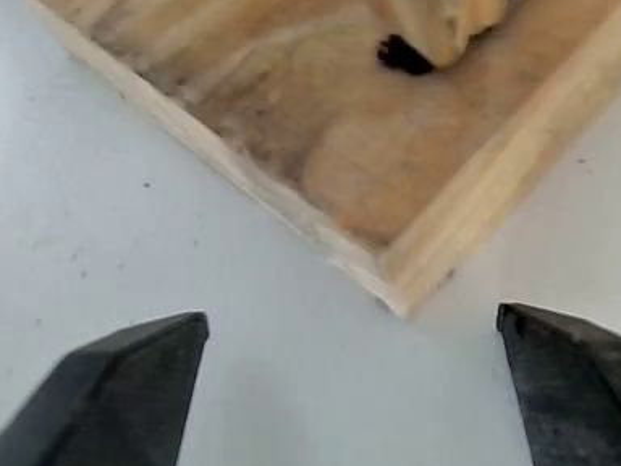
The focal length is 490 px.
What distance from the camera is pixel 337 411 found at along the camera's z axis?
0.101 meters

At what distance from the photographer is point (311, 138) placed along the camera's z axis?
0.110 meters

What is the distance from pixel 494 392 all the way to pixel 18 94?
0.191 meters

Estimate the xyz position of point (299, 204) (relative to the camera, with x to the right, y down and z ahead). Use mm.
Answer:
(-2, -6, 106)

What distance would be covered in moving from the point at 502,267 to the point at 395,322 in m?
0.026

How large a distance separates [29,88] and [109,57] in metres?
0.057

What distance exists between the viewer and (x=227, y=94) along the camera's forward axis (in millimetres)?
132

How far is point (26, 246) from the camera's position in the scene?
158mm

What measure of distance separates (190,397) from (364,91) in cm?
7.4

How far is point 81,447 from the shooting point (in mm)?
62

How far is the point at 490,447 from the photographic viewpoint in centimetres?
8.9

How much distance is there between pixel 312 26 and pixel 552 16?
0.057 m

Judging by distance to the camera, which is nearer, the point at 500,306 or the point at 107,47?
the point at 500,306

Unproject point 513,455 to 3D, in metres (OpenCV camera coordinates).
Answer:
(0.039, 0.042, 0.087)

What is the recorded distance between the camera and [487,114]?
0.103 metres

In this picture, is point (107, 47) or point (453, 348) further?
point (107, 47)

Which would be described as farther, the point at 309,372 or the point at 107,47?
the point at 107,47

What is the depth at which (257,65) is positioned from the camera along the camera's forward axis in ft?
0.430

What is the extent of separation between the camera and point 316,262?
116 millimetres

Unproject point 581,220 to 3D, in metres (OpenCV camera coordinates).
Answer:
(0.060, -0.003, 0.103)
